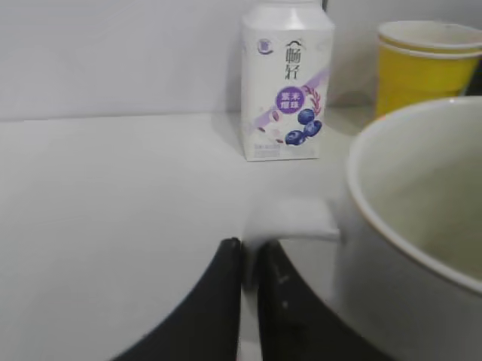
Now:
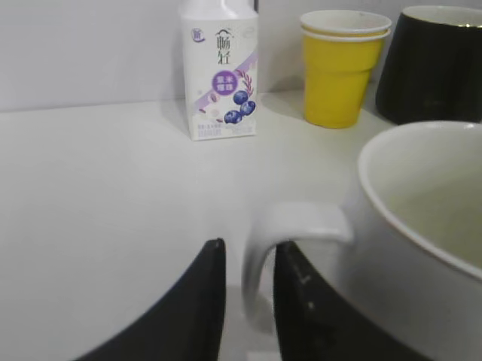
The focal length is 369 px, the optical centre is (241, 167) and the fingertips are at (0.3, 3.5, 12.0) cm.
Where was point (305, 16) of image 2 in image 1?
[384, 26]
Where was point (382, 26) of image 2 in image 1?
[473, 43]
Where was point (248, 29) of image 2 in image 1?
[322, 42]
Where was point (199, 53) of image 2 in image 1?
[265, 67]
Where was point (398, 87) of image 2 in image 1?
out of view
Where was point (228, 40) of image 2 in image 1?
[299, 53]
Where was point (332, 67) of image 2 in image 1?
[413, 86]
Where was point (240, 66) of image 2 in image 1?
[309, 82]
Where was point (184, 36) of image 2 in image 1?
[249, 47]
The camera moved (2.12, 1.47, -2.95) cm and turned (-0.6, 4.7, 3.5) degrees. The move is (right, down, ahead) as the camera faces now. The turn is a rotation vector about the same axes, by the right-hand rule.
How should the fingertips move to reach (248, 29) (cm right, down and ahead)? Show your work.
Same point in image 1: (322, 42)
Lens distortion: small
Without the rotation = (322, 42) rotated by (0.6, -4.7, -3.5) degrees = (283, 36)
Disparity in x = 283 − 248 = 35 px
Pixels from centre = 283 − 241 = 42 px
Depth = (focal length × move right − pixels from centre × move ahead) ÷ disparity = (369 × 2.12 − 42 × (-2.95)) ÷ 35 = (782.28 − (-123.9)) ÷ 35 = 906.18 ÷ 35 = 25.9 cm
Right of the camera = (x − centre x) × depth ÷ focal length = (248 − 241) × 25.9 ÷ 369 = 0.5 cm
Down from the camera = (y − centre y) × depth ÷ focal length = (29 − 167) × 25.9 ÷ 369 = -9.7 cm
From the fingertips = (right, down, depth) − fingertips = (0.5, -9.7, 25.9) − (0.3, 3.5, 12.0) = (0.2, -13.2, 13.9) cm
Would the fingertips close on that exact spot? no
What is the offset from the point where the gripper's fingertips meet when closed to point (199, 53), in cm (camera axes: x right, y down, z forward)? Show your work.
Same point in image 1: (265, 67)
Lens distortion: small
Without the rotation = (265, 67) rotated by (0.6, -4.7, -3.5) degrees = (228, 63)
Disparity in x = 228 − 199 = 29 px
Pixels from centre = 228 − 241 = -13 px
Depth = (focal length × move right − pixels from centre × move ahead) ÷ disparity = (369 × 2.12 − (-13) × (-2.95)) ÷ 29 = (782.28 − 38.35) ÷ 29 = 743.93 ÷ 29 = 25.7 cm
Right of the camera = (x − centre x) × depth ÷ focal length = (199 − 241) × 25.7 ÷ 369 = -2.9 cm
Down from the camera = (y − centre y) × depth ÷ focal length = (53 − 167) × 25.7 ÷ 369 = -7.9 cm
From the fingertips = (right, down, depth) − fingertips = (-2.9, -7.9, 25.7) − (0.3, 3.5, 12.0) = (-3.2, -11.4, 13.7) cm
Would the fingertips close on that exact spot? no
